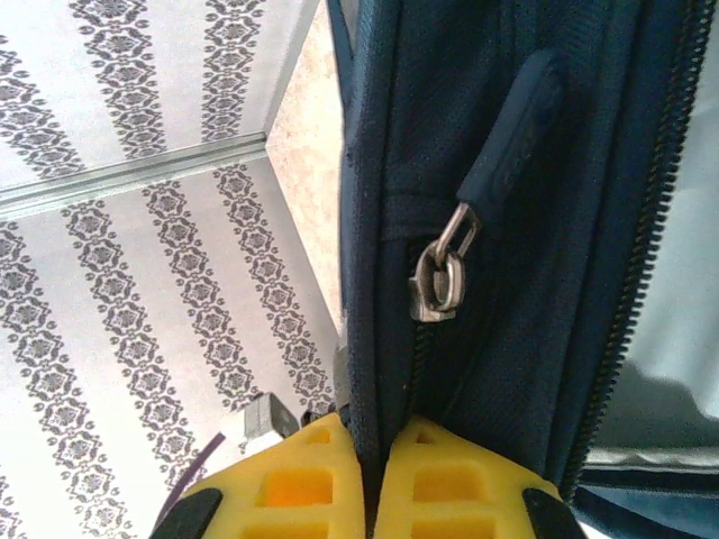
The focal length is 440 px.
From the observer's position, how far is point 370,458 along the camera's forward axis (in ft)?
0.24

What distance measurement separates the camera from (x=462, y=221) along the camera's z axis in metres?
0.07

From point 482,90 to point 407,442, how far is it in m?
0.06

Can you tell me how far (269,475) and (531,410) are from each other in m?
0.05

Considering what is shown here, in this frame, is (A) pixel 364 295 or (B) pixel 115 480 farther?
(B) pixel 115 480

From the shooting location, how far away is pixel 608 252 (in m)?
0.08

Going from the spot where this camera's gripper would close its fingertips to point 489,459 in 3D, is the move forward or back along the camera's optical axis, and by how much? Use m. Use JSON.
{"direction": "back", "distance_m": 0.022}

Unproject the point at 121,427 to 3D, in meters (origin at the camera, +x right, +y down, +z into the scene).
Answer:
(-0.406, 0.261, 0.748)

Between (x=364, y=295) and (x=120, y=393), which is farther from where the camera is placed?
(x=120, y=393)

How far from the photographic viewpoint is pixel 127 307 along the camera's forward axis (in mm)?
778

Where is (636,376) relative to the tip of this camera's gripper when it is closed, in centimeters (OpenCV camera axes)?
(17.5, 3.0, 18.5)

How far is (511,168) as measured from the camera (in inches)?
2.92

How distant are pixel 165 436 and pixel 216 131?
0.55m

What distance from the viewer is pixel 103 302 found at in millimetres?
766

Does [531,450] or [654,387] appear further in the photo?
[654,387]

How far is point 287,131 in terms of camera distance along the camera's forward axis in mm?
713

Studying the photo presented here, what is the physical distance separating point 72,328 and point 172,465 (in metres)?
0.29

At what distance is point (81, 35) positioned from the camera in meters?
0.46

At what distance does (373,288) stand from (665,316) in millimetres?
250

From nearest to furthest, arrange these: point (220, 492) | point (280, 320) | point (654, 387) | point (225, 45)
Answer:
point (220, 492), point (654, 387), point (225, 45), point (280, 320)

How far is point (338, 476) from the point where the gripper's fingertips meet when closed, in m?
0.03

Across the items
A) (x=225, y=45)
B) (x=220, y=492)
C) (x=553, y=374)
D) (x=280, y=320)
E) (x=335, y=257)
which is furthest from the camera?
(x=280, y=320)

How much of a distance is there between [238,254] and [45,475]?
1.565 ft

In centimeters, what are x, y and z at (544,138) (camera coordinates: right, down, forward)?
(3.3, -2.5, 7.9)

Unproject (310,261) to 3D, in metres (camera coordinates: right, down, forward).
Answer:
(-0.093, -0.025, 0.838)

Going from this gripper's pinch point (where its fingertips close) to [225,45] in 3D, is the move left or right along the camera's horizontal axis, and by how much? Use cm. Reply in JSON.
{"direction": "left", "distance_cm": 17.3}

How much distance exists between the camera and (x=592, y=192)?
0.08m
